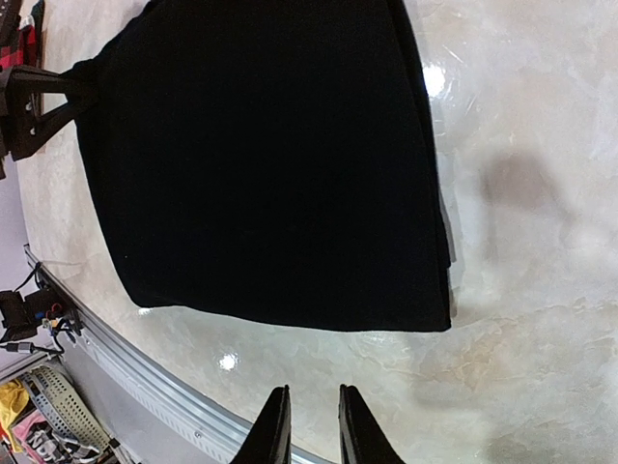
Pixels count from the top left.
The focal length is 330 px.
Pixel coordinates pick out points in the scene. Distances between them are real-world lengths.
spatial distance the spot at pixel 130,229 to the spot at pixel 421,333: 9.4 inches
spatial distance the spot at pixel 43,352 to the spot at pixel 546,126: 41.4 inches
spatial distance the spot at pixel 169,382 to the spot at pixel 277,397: 13.4 inches
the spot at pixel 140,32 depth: 7.2 inches
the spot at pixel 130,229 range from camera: 10.0 inches
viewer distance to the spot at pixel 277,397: 3.3 inches
